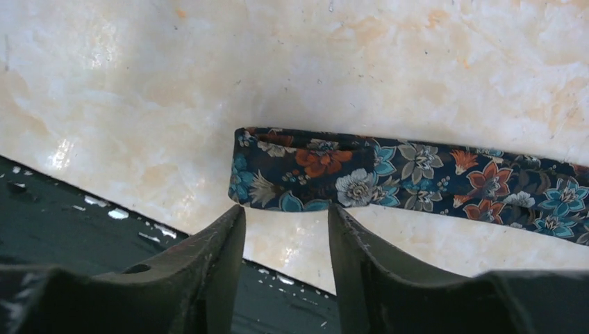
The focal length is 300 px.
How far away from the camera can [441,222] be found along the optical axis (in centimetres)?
23.3

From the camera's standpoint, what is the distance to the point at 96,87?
18.1 cm

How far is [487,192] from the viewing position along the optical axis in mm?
218

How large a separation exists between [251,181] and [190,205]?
6.4cm

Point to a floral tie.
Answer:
[417,170]

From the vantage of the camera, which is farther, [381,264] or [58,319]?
[381,264]

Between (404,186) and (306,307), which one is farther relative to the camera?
(306,307)

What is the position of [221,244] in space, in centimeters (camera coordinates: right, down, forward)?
(-2.3, 2.4, 9.5)

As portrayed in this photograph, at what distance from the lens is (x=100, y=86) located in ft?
0.596

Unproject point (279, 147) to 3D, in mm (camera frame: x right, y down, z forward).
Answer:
(-8, -11, 157)

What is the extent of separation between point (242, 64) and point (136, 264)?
0.153 metres

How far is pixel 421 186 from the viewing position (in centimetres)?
20.9

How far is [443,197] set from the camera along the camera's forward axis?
22.1cm

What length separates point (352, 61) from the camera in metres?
0.198

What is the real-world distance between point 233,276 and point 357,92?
14.4 centimetres

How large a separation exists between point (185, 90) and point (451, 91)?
0.595ft

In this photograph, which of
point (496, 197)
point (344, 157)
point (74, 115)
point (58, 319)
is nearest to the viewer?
point (58, 319)

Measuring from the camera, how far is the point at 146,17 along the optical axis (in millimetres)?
177
